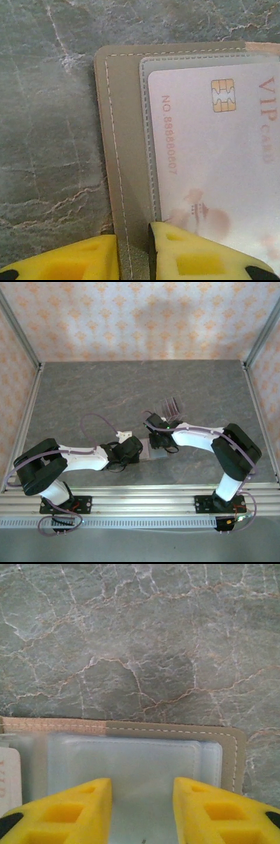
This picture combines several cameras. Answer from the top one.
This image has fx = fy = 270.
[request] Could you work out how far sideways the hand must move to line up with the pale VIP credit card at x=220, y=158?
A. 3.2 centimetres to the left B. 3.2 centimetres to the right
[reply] B. 3.2 centimetres to the right
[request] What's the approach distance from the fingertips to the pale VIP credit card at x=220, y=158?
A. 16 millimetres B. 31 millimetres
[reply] A. 16 millimetres
